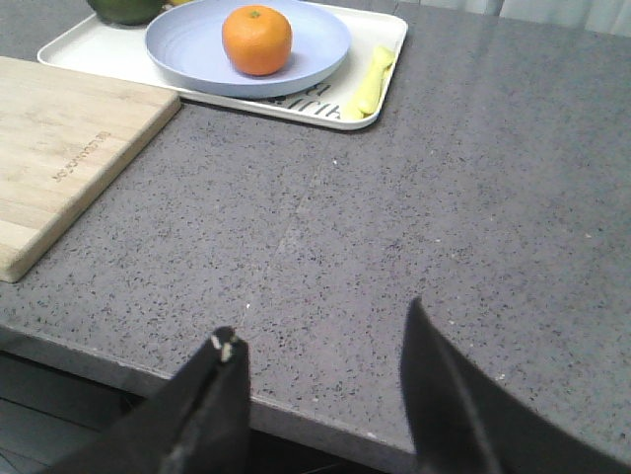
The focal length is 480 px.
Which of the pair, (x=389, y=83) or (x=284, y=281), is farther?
(x=389, y=83)

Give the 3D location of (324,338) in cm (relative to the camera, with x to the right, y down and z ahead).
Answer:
(0.8, 7.1, 30.7)

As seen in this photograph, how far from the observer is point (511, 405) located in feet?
0.254

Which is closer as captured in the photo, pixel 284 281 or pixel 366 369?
pixel 366 369

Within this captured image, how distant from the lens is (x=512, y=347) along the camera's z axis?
307 millimetres

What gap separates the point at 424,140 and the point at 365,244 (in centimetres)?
15.2

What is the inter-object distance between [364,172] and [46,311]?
26.3cm

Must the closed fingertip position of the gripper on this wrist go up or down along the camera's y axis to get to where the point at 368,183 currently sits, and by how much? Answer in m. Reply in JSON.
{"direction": "up", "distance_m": 0.068}

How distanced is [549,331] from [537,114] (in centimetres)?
27.2

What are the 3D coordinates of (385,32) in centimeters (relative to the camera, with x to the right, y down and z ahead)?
(9.3, -24.6, 62.3)

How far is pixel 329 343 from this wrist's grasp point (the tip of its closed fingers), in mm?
192

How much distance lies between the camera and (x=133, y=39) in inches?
23.00

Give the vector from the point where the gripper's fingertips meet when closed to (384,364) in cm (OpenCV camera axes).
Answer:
(4.0, 5.2, 17.8)

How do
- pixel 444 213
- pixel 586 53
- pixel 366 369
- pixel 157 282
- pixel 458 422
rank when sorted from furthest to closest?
pixel 586 53
pixel 444 213
pixel 157 282
pixel 366 369
pixel 458 422

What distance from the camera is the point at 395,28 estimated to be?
0.624 meters

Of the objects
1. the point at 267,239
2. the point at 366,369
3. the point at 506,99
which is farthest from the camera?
the point at 506,99

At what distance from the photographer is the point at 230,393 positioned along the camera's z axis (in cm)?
8.6

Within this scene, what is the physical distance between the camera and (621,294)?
34.1cm

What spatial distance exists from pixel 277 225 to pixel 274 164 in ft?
0.253

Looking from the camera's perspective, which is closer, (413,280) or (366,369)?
(366,369)

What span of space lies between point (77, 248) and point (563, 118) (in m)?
0.467

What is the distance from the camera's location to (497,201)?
1.327 ft

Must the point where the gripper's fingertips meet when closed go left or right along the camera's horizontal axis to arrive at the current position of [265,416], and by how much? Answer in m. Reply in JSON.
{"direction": "left", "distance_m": 0.030}

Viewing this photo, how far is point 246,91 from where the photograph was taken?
1.554 feet

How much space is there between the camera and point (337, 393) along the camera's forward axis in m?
0.281

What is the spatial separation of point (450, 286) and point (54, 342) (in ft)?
0.850

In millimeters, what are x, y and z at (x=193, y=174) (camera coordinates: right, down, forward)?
(-102, -44, 418)
